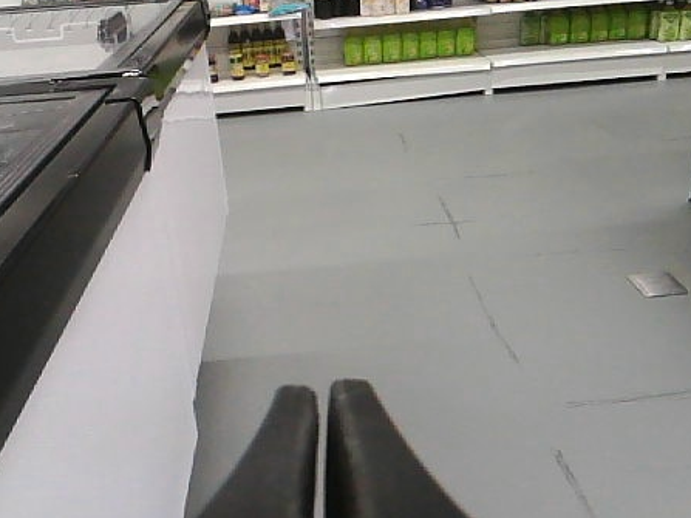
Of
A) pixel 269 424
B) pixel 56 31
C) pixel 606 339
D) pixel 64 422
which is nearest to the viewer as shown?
pixel 269 424

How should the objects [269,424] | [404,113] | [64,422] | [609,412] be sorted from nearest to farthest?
[269,424] → [64,422] → [609,412] → [404,113]

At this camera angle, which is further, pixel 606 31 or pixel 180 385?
pixel 606 31

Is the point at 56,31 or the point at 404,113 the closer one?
the point at 56,31

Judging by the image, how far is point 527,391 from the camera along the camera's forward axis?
1.687 metres

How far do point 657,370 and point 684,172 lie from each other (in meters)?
1.310

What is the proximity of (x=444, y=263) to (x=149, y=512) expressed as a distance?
1.561 metres

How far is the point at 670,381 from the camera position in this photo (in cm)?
169.6

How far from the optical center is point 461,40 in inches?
158.10

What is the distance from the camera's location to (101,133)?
706 millimetres

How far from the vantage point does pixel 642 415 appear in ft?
5.237

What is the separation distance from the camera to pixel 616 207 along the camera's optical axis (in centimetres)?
255.5

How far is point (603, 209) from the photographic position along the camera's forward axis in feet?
8.355

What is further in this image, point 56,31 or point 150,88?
point 56,31

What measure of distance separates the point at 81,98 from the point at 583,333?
140.6 centimetres

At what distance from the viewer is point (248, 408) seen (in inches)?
66.34

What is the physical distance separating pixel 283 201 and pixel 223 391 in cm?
116.4

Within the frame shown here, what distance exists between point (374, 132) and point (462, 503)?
2330 mm

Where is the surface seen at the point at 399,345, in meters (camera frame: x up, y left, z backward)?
(-0.212, -0.132, -1.877)

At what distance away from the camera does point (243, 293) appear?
217.0 cm

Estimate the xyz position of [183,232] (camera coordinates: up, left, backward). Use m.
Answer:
(0.041, 0.256, -1.192)

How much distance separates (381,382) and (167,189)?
83.5 centimetres

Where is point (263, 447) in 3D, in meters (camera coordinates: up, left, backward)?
(-0.023, 0.010, -0.095)
